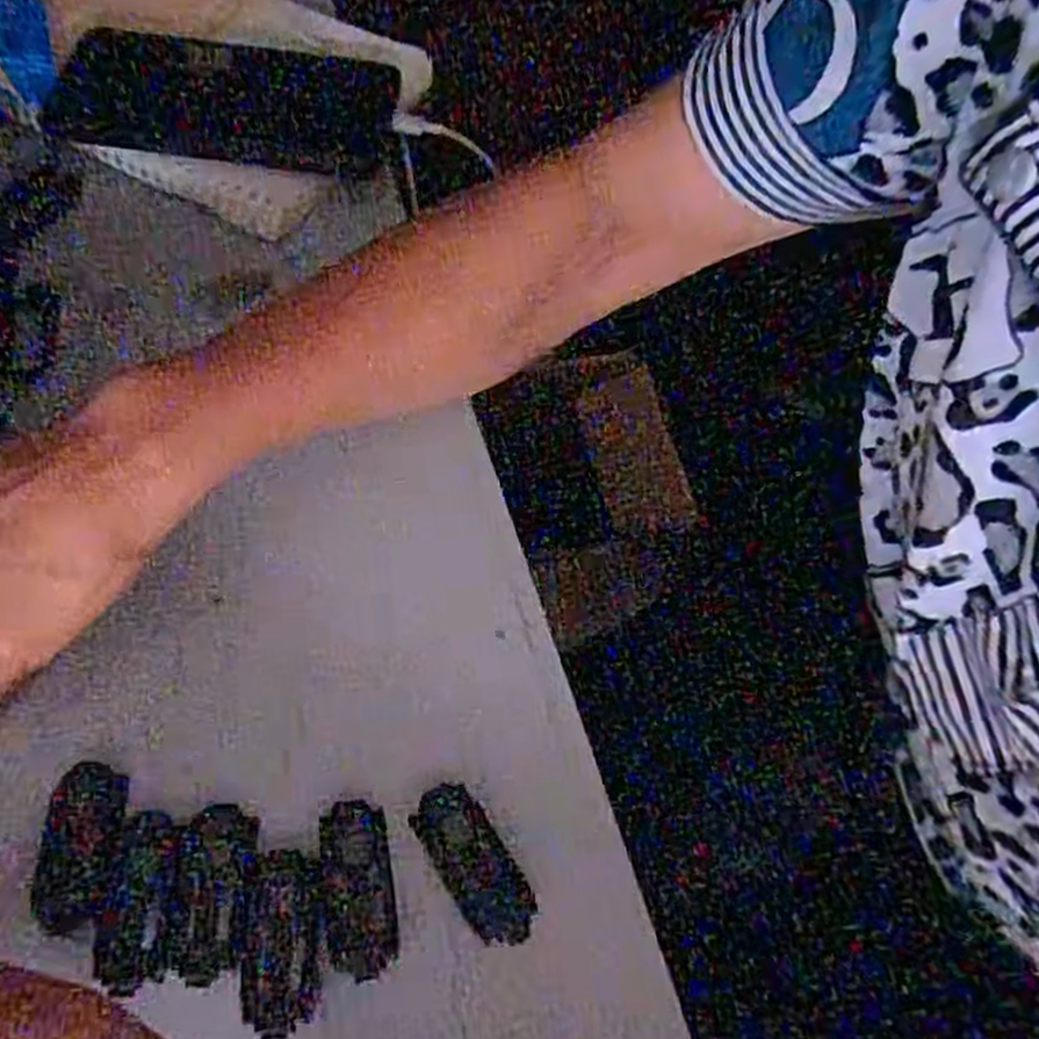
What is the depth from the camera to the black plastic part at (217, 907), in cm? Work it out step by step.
Edge pixels: (218, 803), (211, 984)
True size across the view ≈ 5.8 cm
Size in pixels = √((218 − 211)² + (984 − 803)²) = 181 px
Focal length ≈ 900 px
Distance = focal length × true size / size in pixels = 900 × 5.8 / 181 = 28.8 cm
